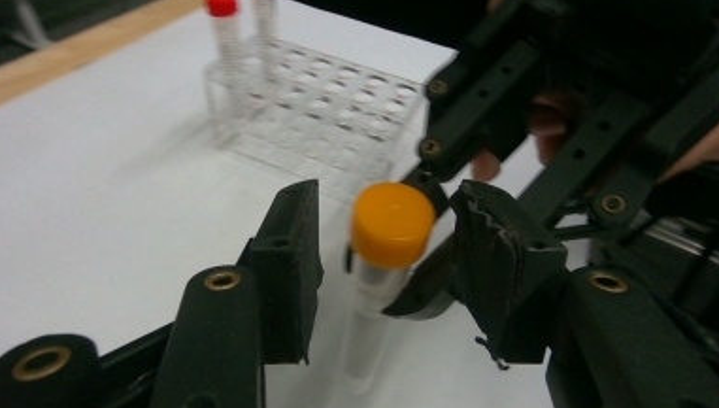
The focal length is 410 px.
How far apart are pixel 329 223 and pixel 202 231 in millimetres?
90

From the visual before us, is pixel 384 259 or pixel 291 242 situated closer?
pixel 291 242

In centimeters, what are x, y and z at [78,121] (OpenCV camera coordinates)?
(-24.8, -7.3, 35.4)

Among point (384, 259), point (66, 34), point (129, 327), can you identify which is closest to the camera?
point (384, 259)

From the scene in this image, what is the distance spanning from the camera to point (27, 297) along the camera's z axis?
0.794ft

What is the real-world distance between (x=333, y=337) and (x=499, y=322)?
0.601ft

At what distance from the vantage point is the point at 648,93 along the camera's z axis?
0.115m

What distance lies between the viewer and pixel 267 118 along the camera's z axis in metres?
0.302

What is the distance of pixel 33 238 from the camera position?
270 millimetres

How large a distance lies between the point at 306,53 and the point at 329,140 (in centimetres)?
9.3

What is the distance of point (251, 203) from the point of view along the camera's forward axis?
310mm

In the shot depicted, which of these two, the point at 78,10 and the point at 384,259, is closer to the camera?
the point at 384,259

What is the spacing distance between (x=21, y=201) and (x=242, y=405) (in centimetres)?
33.4

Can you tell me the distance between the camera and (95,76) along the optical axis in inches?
15.86

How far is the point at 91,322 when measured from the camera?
236 mm

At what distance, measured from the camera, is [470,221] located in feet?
0.290

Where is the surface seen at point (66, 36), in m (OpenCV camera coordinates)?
(-1.159, -0.662, 1.580)

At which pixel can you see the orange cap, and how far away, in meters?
[391,223], 0.102 meters
